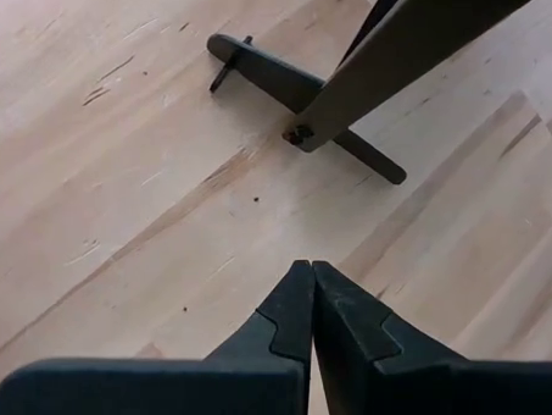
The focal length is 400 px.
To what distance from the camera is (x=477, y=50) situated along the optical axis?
0.267 m

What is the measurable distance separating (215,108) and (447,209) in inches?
6.22

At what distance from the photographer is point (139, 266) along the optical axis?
207 millimetres

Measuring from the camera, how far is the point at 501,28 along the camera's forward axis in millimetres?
273

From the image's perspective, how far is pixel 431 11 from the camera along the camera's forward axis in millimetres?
90

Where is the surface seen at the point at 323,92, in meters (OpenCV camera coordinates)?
(0.018, -0.043, 0.149)

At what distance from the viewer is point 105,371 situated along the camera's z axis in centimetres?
3.5

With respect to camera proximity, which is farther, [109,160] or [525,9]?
[525,9]

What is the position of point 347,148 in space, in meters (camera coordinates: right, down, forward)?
(0.043, -0.035, 0.238)

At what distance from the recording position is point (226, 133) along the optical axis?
0.733 feet

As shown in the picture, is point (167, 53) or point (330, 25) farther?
point (330, 25)

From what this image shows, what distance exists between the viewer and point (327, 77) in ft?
0.788

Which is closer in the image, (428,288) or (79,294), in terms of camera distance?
(79,294)

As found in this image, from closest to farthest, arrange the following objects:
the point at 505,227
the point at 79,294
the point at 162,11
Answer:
the point at 79,294, the point at 162,11, the point at 505,227

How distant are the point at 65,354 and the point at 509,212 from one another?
0.279 m

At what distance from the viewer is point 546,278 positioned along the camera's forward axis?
0.869ft

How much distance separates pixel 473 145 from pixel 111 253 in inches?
9.14

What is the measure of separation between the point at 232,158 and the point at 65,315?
118mm

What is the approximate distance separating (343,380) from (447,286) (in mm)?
200

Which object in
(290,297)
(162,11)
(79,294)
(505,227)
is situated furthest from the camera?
(505,227)

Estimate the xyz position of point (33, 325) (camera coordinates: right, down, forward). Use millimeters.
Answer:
(-120, 58, 194)

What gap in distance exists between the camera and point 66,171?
20.3cm

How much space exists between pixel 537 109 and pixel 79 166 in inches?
11.74
